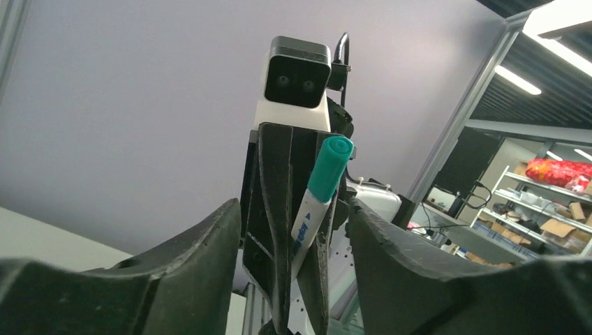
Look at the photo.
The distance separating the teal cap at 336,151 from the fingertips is 4.6 centimetres.
